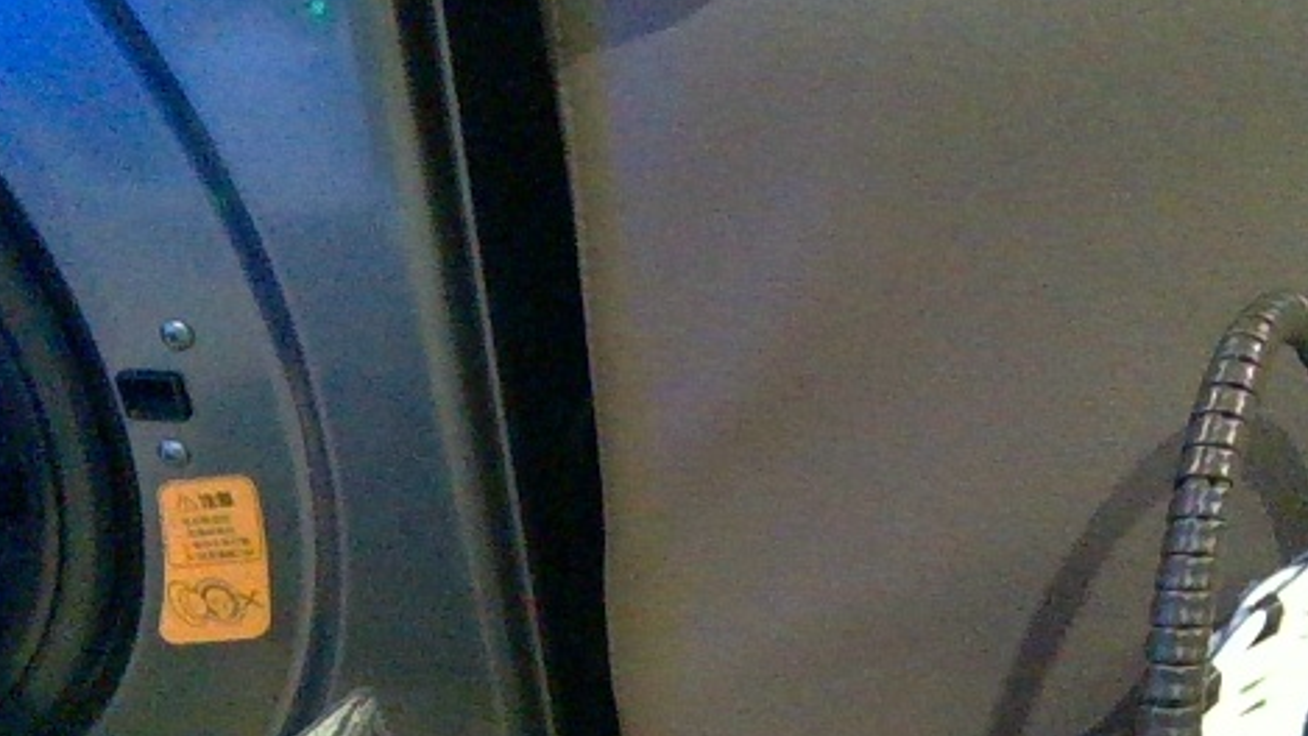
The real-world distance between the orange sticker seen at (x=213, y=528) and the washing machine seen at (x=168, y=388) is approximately 4.5 cm.
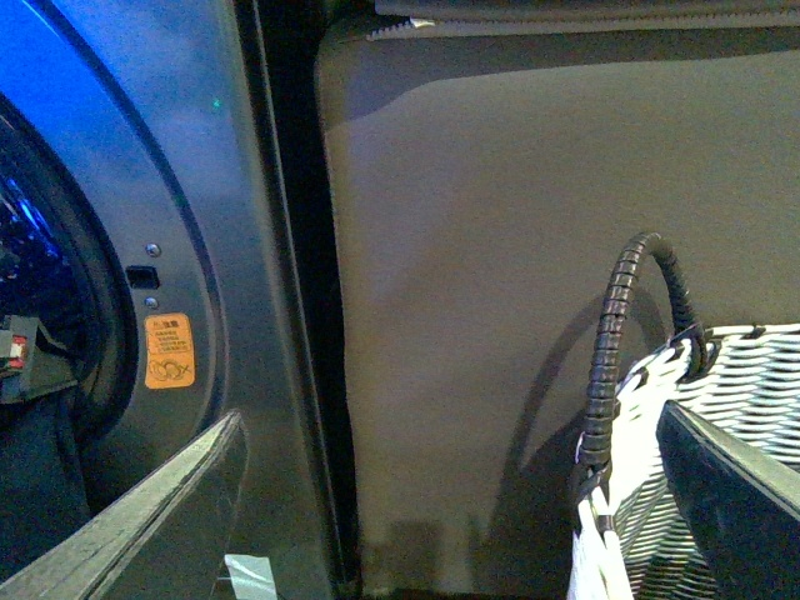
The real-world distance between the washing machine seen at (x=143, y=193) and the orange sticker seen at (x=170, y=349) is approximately 10.5 cm.
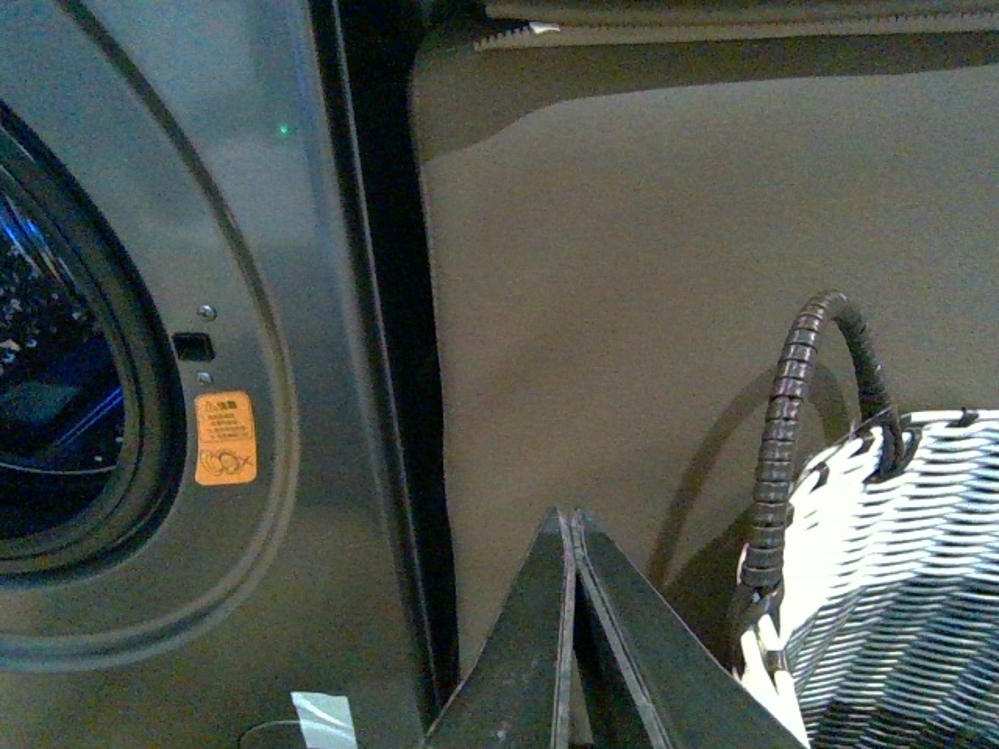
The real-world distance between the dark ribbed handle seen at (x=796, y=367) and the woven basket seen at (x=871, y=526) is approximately 17.4 cm.
